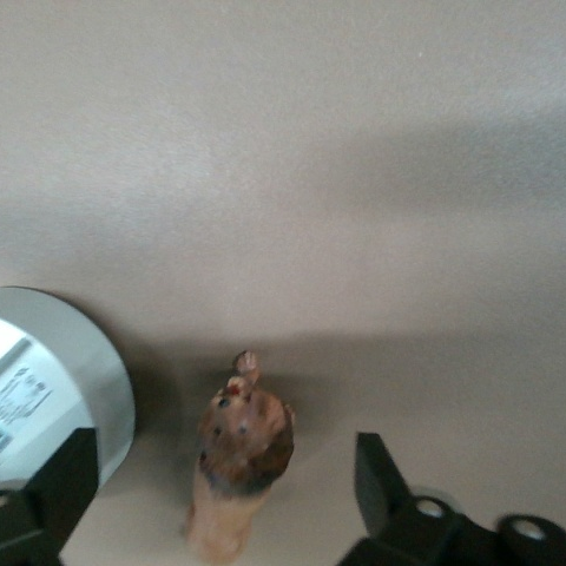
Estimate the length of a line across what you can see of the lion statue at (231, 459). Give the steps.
Actual span ≈ 2.8 cm
Opposite edges: (199, 442), (274, 482)
Apparent span = √((274 - 199)² + (482 - 442)²) = 85 px
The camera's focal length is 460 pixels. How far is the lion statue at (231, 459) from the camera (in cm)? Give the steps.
Distance = focal length × actual span / apparent span = 460 × 2.8 / 85 = 15.2 cm
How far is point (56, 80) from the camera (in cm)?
19.4
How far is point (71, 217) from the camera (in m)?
0.208
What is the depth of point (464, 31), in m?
0.163
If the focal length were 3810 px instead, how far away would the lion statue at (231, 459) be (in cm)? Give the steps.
Distance = focal length × actual span / apparent span = 3810 × 2.8 / 85 = 125.5 cm
